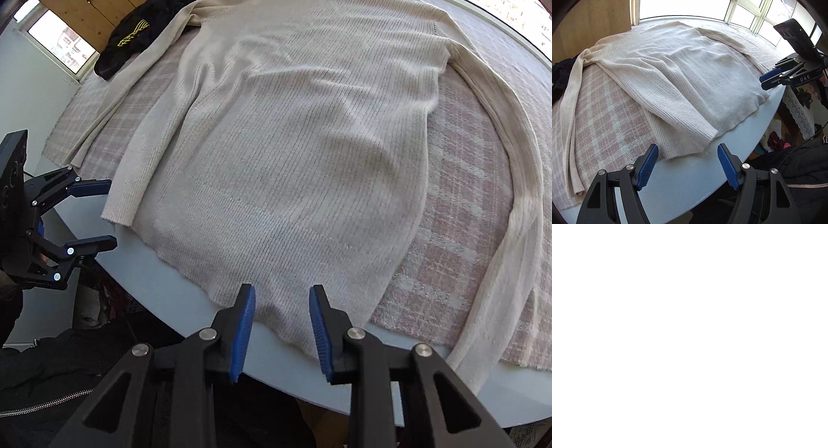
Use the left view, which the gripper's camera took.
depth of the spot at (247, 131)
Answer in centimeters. 19.1
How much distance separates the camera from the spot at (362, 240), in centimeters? 14.9
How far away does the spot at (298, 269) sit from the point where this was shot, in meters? 0.157
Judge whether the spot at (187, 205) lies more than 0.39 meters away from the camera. no
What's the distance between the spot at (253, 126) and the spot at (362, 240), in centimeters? 13.2
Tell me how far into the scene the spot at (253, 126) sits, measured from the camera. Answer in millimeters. 190
